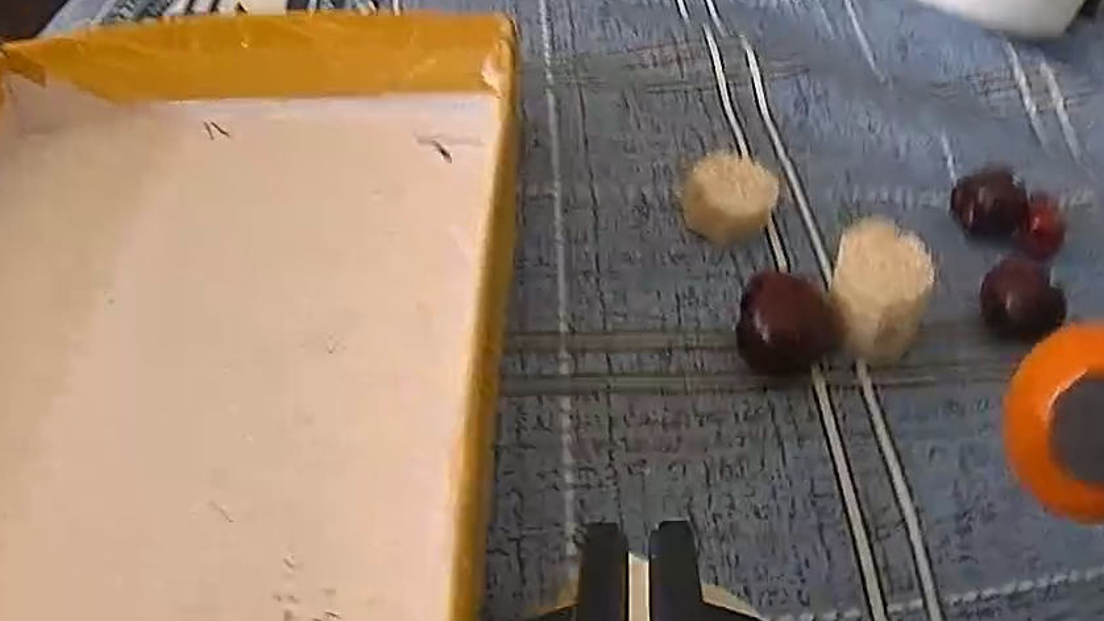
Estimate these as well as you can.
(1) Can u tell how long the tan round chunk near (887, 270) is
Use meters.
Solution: About 0.04 m, I think.
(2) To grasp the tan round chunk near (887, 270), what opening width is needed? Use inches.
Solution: About 1 in.
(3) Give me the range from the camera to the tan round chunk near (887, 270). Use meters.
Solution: I'd estimate 0.22 m.
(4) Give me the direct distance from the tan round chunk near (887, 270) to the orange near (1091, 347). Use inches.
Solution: 4 in or so.
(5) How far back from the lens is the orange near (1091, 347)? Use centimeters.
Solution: It's about 13 cm away.
